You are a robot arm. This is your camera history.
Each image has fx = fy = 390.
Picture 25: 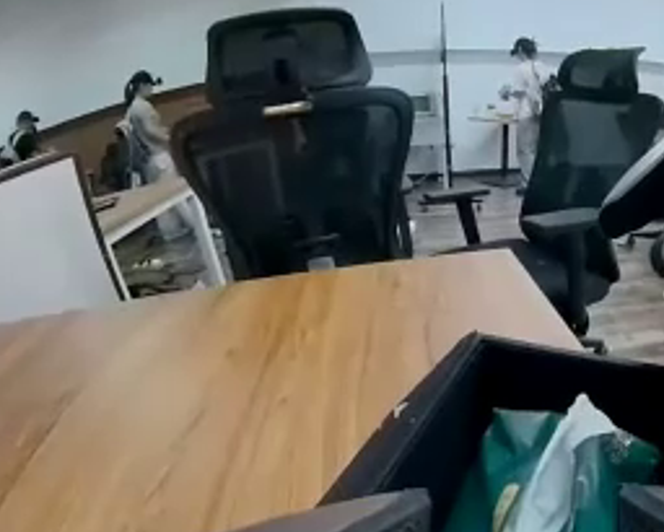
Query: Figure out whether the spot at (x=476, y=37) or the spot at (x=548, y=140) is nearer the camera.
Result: spot at (x=548, y=140)
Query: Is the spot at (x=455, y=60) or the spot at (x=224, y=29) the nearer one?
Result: spot at (x=224, y=29)
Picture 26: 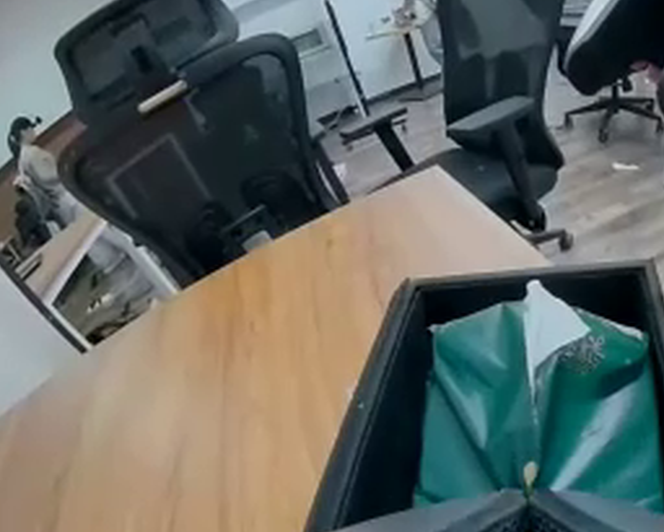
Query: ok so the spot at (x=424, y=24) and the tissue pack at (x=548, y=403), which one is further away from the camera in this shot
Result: spot at (x=424, y=24)
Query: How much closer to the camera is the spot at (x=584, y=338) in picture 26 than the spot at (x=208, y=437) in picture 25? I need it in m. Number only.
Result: 0.22
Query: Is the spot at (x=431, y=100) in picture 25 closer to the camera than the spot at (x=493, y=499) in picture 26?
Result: no
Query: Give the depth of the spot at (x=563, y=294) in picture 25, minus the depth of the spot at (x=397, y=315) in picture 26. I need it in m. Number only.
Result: 0.75
